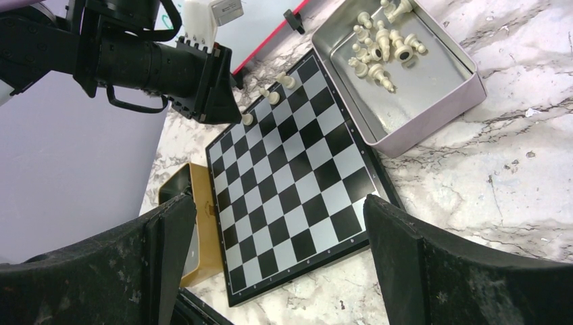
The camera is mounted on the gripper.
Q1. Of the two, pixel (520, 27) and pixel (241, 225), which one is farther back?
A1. pixel (241, 225)

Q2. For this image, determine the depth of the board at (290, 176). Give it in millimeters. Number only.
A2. 394

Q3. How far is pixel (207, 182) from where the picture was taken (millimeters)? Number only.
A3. 514

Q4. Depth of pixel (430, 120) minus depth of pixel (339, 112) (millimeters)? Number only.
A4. -91

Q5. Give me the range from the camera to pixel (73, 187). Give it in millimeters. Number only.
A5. 662

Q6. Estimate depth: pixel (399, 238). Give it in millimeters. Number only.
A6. 101

